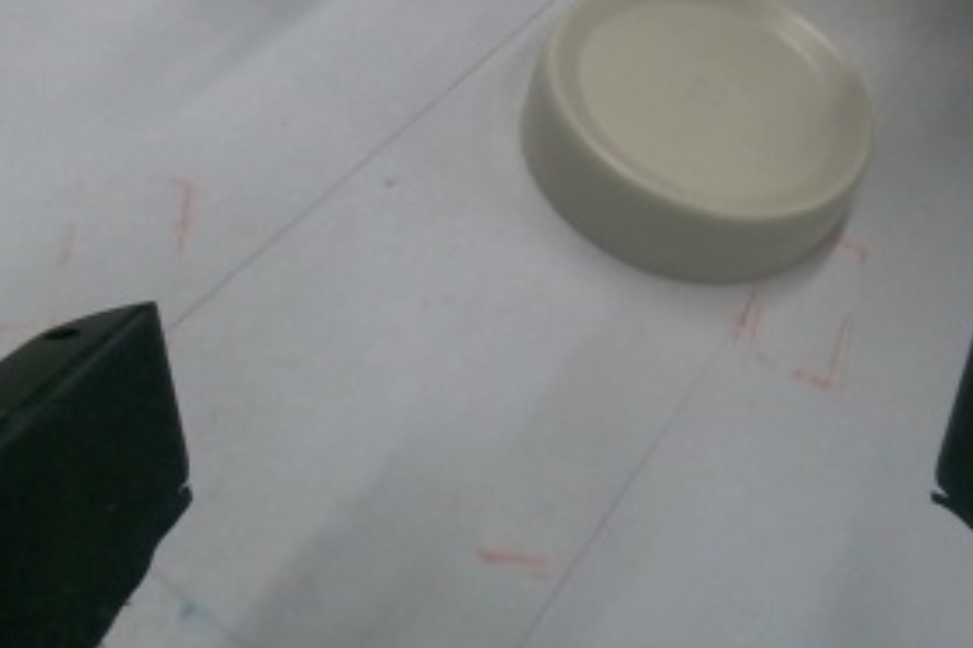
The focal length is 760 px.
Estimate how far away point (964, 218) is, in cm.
19.5
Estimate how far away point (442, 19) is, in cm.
19.7
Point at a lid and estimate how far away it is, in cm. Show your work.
Pixel: (701, 124)
Edge pixels: (523, 133), (873, 133)
Apparent size = 873 - 523 = 350 px
Actual size: about 8.1 cm
Distance = focal length * actual size / apparent size = 760 * 8.1 / 350 = 17.6 cm
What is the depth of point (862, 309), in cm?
17.8
